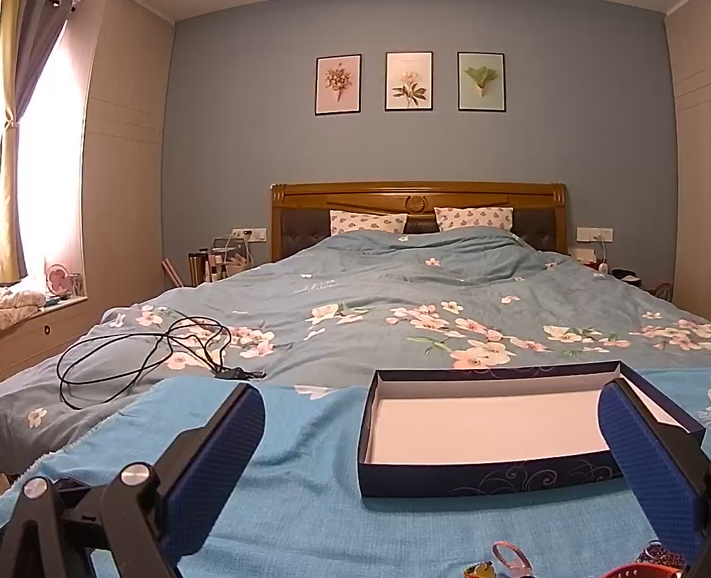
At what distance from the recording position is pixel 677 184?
210.0 cm

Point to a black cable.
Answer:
(149, 359)

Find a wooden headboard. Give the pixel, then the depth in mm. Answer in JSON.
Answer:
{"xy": [420, 197], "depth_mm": 2387}

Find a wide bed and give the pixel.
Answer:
[426, 305]

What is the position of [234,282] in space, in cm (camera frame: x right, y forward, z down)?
(-46.0, 152.9, -1.9)

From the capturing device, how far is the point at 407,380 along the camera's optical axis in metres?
0.462

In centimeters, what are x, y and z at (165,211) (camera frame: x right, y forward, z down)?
(-142.9, 282.5, -53.9)

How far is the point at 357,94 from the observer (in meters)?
2.421

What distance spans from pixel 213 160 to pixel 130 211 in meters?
0.677

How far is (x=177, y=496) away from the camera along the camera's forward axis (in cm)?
7.0

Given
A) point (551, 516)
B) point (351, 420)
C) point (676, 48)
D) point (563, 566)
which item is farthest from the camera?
point (676, 48)

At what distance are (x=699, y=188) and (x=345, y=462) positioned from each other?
2.690 metres

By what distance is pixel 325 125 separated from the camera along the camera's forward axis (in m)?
2.495

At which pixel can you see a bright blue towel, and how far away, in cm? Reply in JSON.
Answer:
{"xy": [305, 508], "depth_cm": 27.8}

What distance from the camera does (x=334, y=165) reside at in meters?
2.530

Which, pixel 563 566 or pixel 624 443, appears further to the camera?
pixel 563 566

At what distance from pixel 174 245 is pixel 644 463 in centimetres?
313.7

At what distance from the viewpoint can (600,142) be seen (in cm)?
217.3

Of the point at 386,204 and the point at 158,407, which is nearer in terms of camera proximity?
the point at 158,407

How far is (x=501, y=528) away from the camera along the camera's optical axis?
9.50 inches

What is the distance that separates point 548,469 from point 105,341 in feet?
3.193
